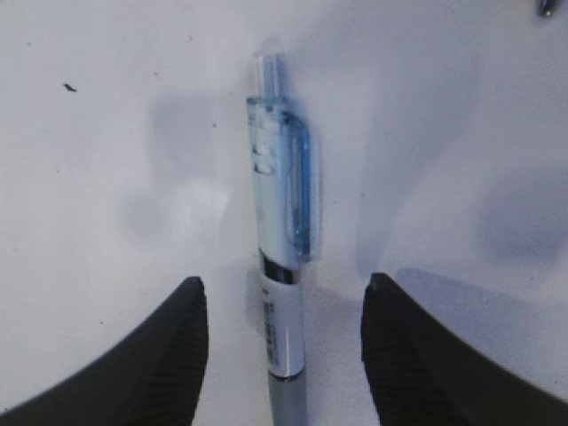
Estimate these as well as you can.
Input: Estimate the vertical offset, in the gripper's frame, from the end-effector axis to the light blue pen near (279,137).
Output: 4.1 cm up
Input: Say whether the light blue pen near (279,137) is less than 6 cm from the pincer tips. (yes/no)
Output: yes
